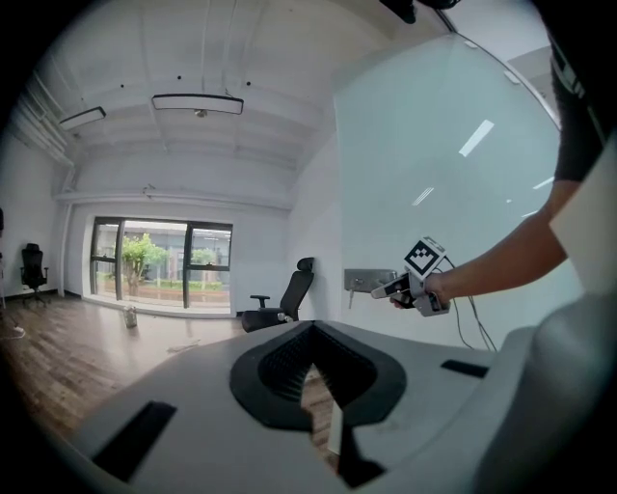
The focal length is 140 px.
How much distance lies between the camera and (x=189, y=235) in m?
2.442

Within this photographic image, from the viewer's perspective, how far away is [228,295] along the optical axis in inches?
105.58

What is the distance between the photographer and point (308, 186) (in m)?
2.047

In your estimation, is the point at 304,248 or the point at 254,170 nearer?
the point at 304,248

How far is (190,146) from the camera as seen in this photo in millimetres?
2087

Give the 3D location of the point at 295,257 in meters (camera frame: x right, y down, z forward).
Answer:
(-0.227, 0.163, 2.341)

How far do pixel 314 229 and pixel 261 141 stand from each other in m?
2.173

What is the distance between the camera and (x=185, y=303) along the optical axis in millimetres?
2297

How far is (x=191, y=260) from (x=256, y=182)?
6.735ft

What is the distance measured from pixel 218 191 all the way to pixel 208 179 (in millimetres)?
324

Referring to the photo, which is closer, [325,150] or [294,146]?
[325,150]

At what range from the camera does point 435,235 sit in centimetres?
46.1

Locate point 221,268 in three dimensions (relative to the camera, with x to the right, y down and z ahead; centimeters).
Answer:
(-179.1, 44.0, 267.9)

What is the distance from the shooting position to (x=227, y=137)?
2.191 m

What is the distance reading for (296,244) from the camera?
7.696ft

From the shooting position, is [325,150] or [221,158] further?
[221,158]

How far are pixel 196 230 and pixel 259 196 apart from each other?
4.908ft

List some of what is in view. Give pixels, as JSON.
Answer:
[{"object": "door", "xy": [435, 174]}]
